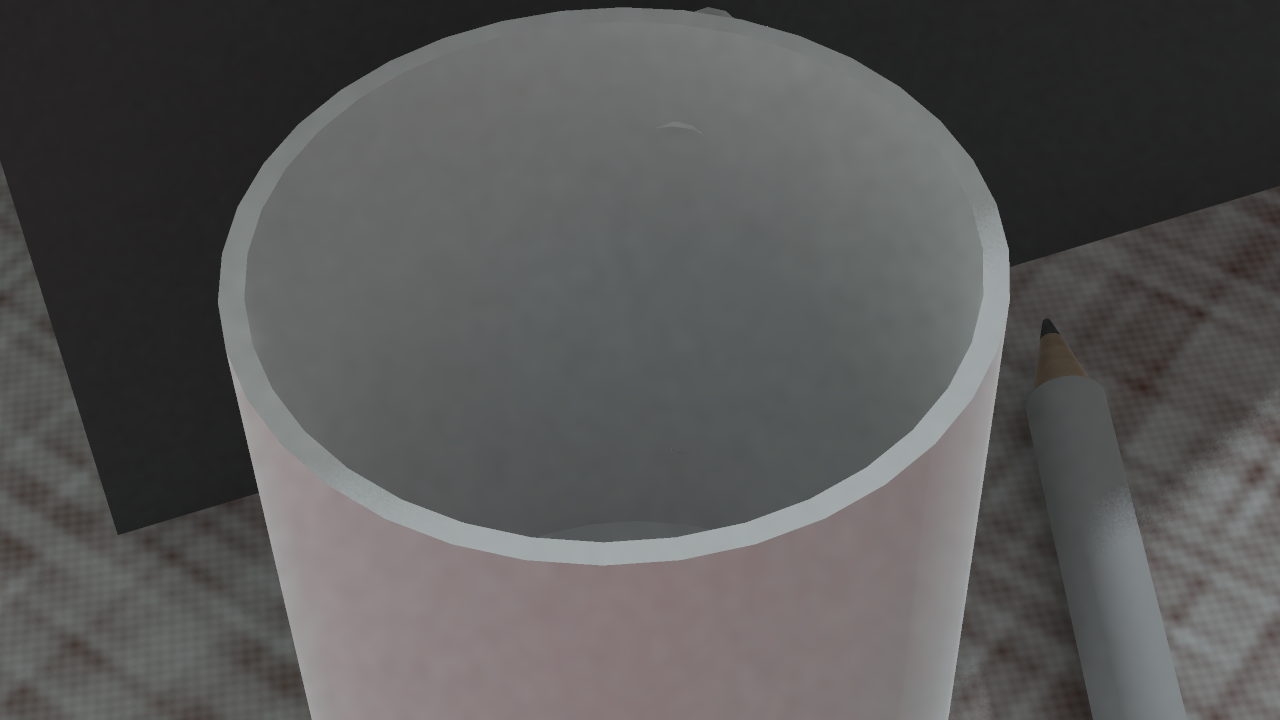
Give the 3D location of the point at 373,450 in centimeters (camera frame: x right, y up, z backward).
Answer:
(-3.8, -1.3, -31.5)

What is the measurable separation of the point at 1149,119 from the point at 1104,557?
0.296 ft

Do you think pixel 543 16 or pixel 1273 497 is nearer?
pixel 543 16

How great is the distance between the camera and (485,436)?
1.097 feet

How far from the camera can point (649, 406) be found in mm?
338

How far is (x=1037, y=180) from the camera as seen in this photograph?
389 mm

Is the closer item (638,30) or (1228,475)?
(638,30)

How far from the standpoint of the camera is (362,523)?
0.762 feet

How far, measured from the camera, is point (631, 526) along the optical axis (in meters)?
0.359

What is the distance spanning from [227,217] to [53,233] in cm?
2.5

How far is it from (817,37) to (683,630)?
14.0 cm

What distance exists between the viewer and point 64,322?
12.93 inches

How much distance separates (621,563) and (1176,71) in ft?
0.654

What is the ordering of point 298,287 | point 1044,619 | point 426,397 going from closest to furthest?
1. point 298,287
2. point 426,397
3. point 1044,619

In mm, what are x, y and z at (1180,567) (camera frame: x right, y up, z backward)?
(88, -34, -356)

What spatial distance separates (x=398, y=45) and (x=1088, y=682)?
14.0cm

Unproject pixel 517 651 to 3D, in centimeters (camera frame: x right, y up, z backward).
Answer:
(-1.3, -3.2, -23.7)

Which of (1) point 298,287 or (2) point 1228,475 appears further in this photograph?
(2) point 1228,475

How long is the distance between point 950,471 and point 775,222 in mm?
69

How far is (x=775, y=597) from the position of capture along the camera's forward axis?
0.765ft

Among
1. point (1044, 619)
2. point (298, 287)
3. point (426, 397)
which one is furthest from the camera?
point (1044, 619)

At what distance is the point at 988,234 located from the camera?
255 millimetres

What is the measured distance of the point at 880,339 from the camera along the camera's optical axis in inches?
11.83
